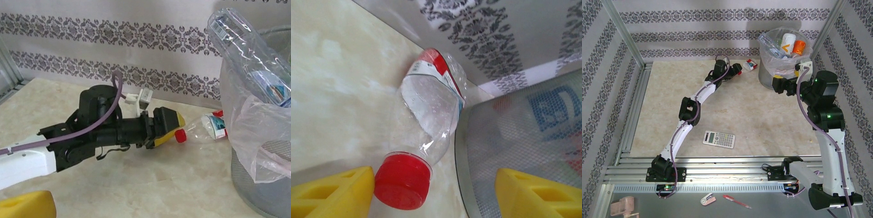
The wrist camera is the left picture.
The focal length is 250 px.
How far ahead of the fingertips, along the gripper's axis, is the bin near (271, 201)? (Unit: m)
0.256m
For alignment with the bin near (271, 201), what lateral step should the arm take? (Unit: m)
0.170m right
